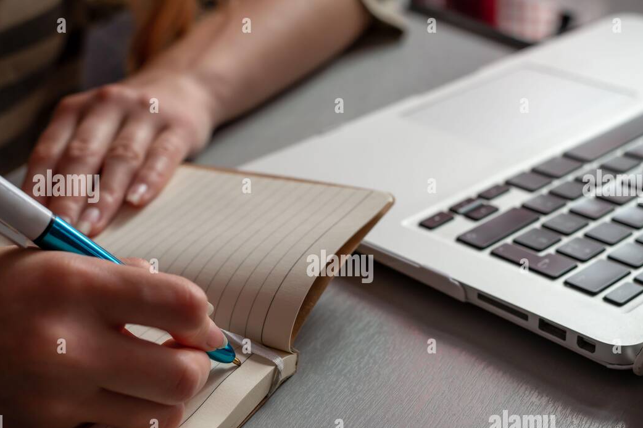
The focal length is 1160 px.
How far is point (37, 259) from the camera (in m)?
0.440
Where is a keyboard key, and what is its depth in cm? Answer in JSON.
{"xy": [626, 131], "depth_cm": 63.4}
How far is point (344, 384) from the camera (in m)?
0.489
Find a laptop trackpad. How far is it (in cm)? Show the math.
Location: (517, 107)
Edge pixels: (403, 115), (631, 93)
Size in the image = √((631 − 403)² + (115 − 93)²) = 229 px
True size ≈ 13.4 cm
Distance = focal length × true size / size in the image = 1160 × 13.4 / 229 = 67.9 cm
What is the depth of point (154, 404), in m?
0.444
